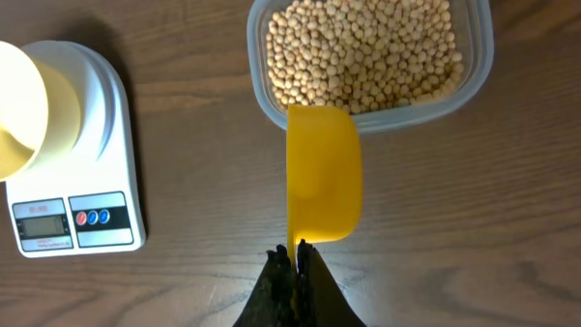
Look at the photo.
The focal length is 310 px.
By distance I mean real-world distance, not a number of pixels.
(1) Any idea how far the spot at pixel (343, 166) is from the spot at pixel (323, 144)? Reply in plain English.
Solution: The straight-line distance between the spot at pixel (343, 166) and the spot at pixel (323, 144) is 1.0 centimetres.
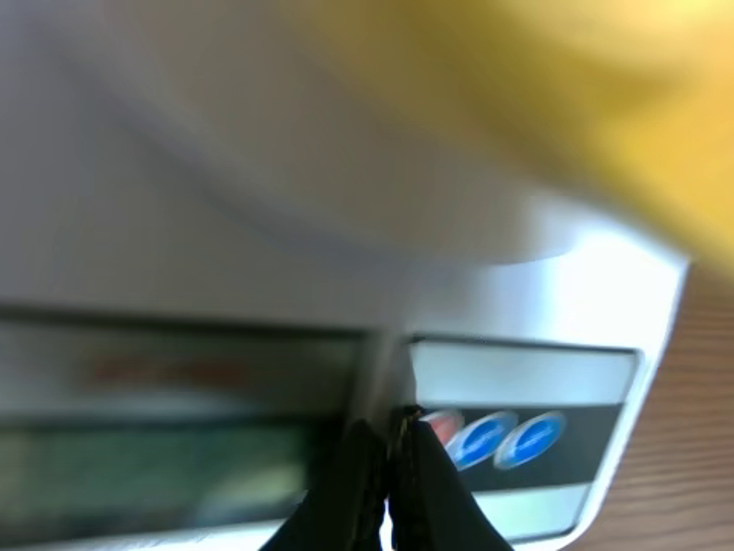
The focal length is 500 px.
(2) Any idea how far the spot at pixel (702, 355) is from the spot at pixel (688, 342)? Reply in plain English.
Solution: The straight-line distance between the spot at pixel (702, 355) and the spot at pixel (688, 342) is 1.0 centimetres.
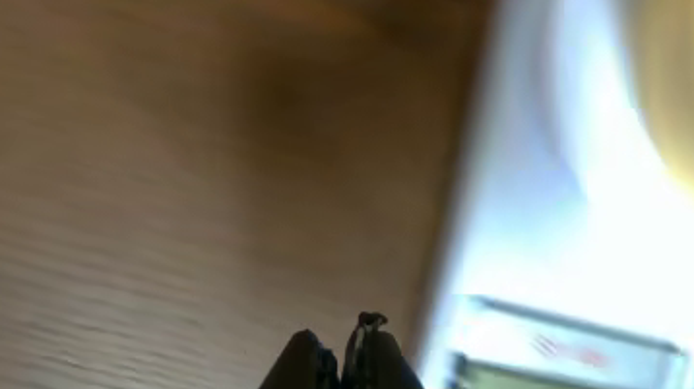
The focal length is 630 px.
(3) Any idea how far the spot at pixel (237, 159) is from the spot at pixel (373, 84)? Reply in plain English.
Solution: The straight-line distance between the spot at pixel (237, 159) and the spot at pixel (373, 84) is 4.8 centimetres.
